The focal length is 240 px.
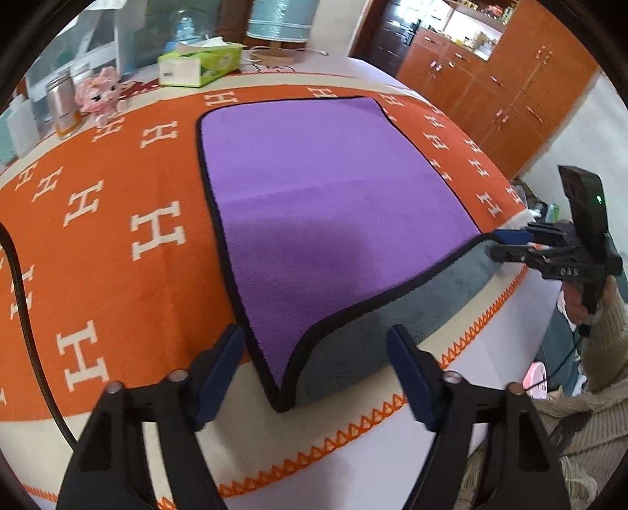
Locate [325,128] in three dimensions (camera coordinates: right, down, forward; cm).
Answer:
(1.6, -17.2, 26.7)

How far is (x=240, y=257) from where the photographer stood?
0.539 ft

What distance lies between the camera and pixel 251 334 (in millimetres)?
142

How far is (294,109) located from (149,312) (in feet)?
0.97

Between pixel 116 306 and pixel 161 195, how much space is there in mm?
102

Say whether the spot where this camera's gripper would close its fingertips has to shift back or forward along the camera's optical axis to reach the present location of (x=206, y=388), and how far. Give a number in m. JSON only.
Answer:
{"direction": "back", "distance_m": 0.066}

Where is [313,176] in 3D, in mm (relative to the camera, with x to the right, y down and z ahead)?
(1, -85, 219)

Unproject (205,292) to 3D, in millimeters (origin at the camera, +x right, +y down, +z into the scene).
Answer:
(-71, 18, 150)

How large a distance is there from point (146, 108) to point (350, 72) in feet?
1.57

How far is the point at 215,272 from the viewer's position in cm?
15.8

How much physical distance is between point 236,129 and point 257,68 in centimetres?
28.9

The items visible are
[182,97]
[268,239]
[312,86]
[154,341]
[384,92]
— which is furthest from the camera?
[384,92]

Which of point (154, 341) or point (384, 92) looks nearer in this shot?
point (154, 341)

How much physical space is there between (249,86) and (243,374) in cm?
40.3

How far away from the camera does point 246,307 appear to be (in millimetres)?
149

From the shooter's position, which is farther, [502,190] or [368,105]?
[502,190]

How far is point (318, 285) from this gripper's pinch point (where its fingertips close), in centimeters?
4.4

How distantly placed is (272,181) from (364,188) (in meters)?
0.09

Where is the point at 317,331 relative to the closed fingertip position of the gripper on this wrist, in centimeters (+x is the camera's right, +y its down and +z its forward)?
(0.3, 0.1, 0.1)

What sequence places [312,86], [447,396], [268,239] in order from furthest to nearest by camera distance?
[312,86], [268,239], [447,396]

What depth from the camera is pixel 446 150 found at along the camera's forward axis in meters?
0.35

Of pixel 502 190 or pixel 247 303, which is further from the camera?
pixel 502 190

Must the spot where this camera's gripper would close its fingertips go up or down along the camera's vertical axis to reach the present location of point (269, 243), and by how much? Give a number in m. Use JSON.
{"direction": "up", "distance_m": 0.052}

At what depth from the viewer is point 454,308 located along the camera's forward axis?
7.03 inches

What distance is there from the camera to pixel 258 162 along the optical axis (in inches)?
8.35

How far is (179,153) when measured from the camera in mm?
202

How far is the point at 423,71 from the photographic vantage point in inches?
54.24
